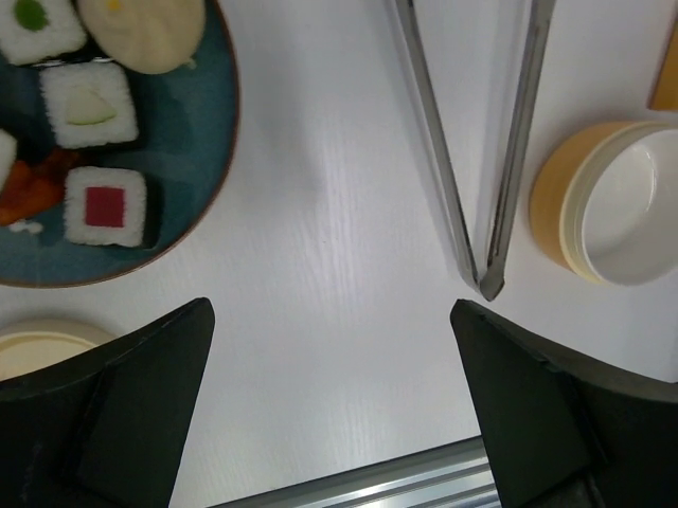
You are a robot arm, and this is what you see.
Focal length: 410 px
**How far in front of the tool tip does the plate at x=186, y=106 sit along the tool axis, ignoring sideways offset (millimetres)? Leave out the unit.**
130

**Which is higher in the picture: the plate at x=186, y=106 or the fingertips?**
the plate at x=186, y=106

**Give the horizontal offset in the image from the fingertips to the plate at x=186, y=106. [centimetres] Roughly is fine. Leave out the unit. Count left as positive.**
8

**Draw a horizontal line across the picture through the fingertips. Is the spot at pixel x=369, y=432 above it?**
no

